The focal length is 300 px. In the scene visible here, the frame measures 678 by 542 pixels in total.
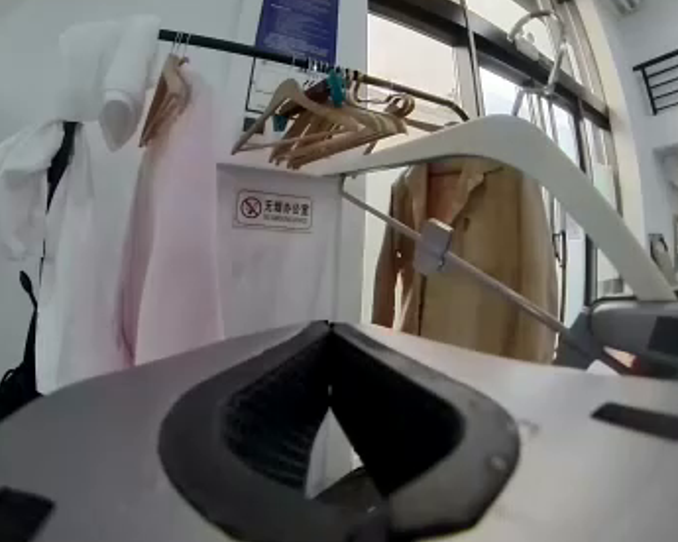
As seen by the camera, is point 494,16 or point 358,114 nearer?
point 358,114

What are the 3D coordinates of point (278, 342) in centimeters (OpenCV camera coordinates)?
(-2.0, 2.5, 10.3)

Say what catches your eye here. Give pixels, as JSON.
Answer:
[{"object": "hanger", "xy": [486, 144]}]

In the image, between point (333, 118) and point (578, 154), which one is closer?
point (333, 118)

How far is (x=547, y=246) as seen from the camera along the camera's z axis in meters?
0.57

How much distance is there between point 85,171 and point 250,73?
0.63 metres

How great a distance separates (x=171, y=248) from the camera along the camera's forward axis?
0.32 metres

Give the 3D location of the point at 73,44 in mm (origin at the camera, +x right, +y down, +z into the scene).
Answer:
(-500, -376, 318)

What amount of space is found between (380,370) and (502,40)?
265.0 centimetres

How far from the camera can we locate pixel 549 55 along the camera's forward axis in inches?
82.82

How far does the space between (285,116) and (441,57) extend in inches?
63.28

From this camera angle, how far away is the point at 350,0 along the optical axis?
881mm

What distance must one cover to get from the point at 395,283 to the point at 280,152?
54.8cm

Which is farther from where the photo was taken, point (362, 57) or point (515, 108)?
point (515, 108)

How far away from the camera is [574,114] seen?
228.9 centimetres

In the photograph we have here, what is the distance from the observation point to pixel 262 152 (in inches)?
32.80

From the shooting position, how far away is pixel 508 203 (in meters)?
0.63

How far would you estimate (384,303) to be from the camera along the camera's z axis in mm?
980
